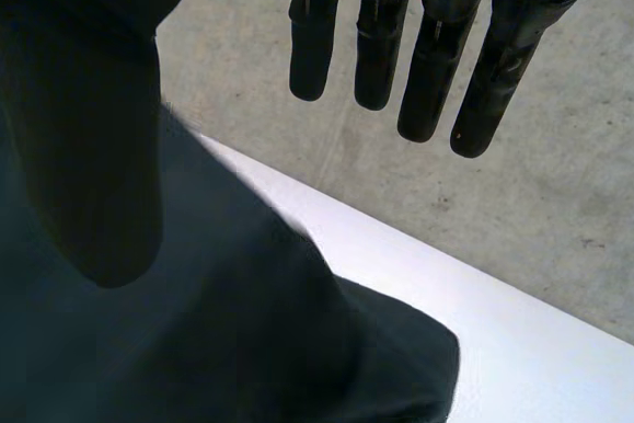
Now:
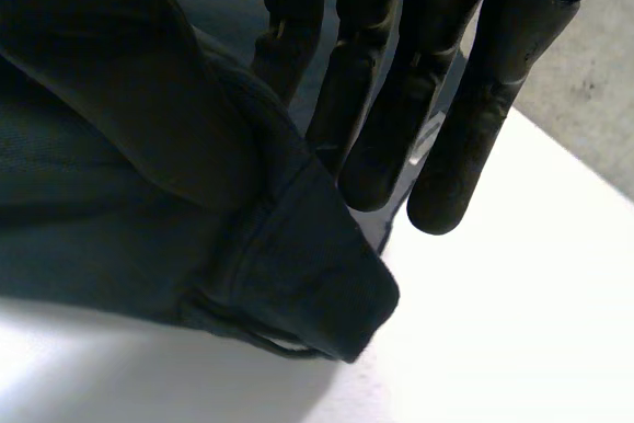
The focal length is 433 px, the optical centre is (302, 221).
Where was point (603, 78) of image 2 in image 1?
[451, 192]
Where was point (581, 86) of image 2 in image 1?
[438, 201]
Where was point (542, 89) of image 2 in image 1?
[410, 209]
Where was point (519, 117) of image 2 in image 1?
[399, 236]
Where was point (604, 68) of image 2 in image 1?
[449, 185]
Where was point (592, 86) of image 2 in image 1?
[446, 199]
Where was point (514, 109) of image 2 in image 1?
[393, 229]
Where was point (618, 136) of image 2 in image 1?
[479, 234]
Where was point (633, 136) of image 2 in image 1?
[490, 232]
